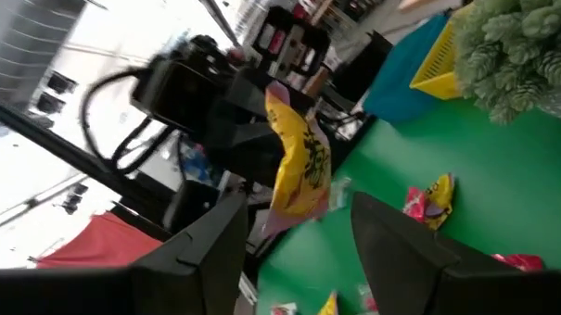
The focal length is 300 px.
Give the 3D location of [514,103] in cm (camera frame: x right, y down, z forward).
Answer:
(18.7, -4.3, 24.2)

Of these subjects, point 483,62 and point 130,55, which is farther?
point 130,55

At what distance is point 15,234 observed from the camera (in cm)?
325.4

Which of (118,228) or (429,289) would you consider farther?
(118,228)

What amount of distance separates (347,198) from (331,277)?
6.16 inches

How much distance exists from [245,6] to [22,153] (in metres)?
3.259

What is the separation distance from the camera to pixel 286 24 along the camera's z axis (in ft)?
0.743

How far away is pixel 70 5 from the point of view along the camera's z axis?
2580mm

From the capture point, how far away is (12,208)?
10.370 feet

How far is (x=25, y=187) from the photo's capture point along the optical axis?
10.629 ft

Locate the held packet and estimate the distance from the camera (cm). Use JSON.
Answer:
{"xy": [298, 163], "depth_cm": 12.5}

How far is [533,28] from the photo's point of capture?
8.21 inches

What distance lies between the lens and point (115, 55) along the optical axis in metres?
3.733

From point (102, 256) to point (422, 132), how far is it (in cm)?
307.2

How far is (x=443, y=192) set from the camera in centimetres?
34.9

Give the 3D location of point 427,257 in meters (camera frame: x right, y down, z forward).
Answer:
(0.031, 0.021, 0.065)

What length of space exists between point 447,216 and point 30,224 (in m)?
4.339

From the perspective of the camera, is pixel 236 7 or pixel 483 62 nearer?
pixel 483 62
